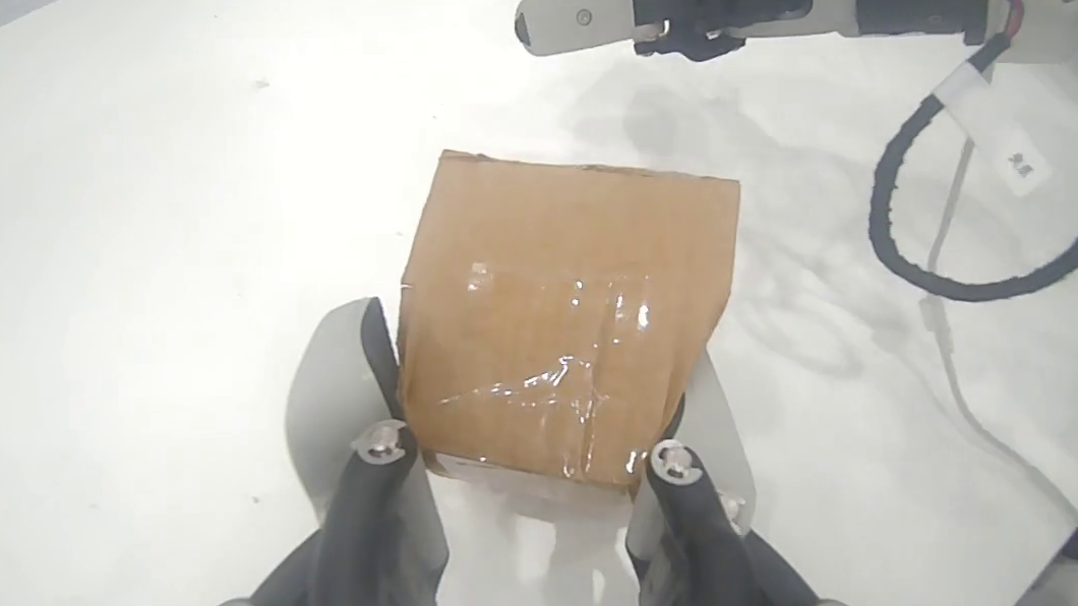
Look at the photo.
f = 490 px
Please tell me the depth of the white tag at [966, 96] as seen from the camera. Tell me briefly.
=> About 12.0 centimeters from the camera.
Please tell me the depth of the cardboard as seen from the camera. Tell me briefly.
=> About 11.6 centimeters from the camera.
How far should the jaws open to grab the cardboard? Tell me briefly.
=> Maybe 7.4 centimeters.
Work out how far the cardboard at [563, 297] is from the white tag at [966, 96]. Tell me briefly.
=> Estimated: 11.9 centimeters.
